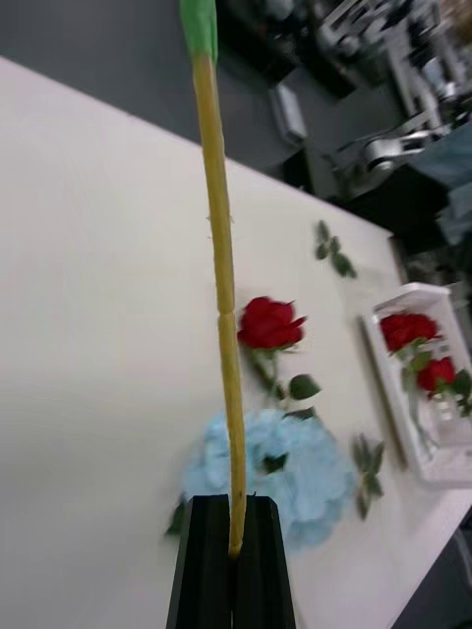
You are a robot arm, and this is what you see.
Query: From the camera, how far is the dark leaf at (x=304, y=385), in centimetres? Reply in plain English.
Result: The depth of the dark leaf at (x=304, y=385) is 49.0 cm.
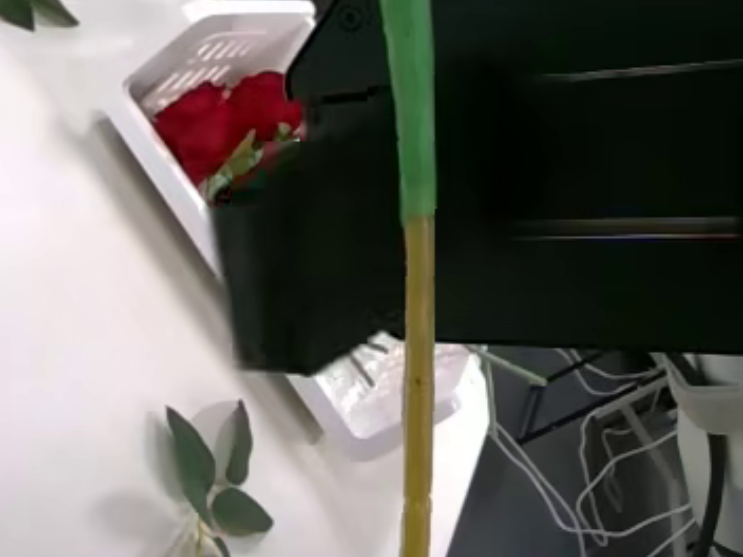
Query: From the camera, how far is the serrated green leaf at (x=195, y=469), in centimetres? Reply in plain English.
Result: The depth of the serrated green leaf at (x=195, y=469) is 51.7 cm.
